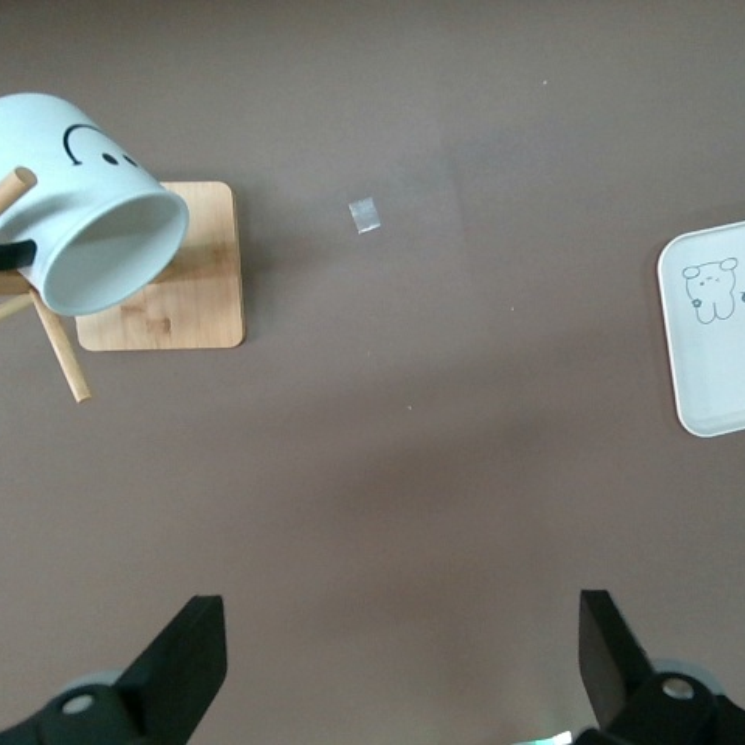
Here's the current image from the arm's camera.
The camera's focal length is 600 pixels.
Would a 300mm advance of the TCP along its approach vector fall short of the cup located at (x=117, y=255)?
no
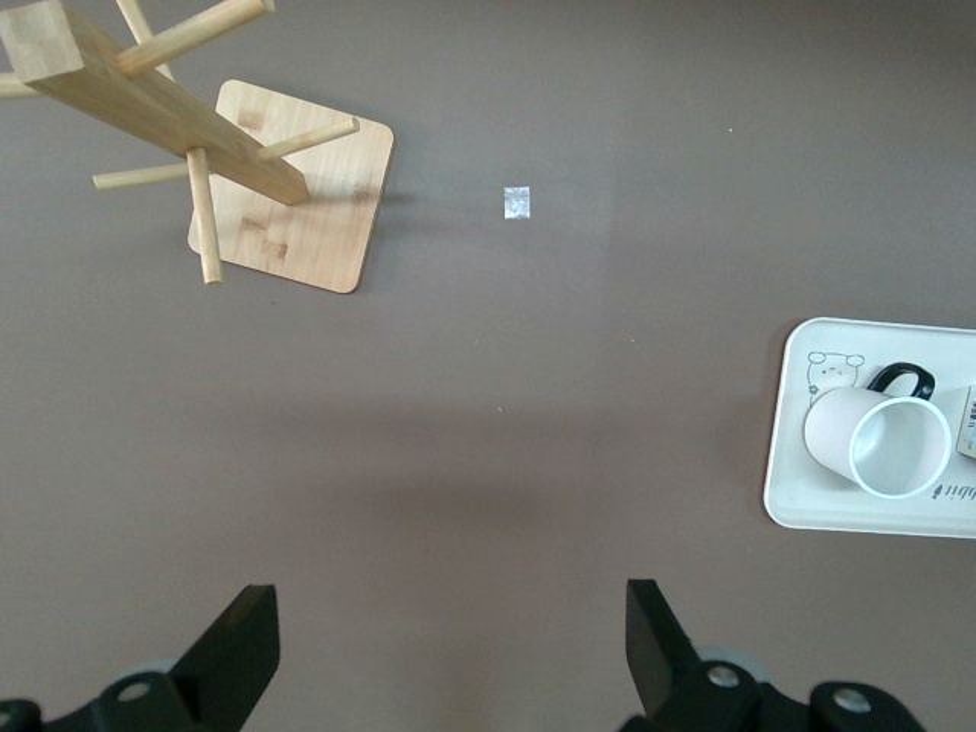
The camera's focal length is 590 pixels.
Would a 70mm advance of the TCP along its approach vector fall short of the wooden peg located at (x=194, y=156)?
yes
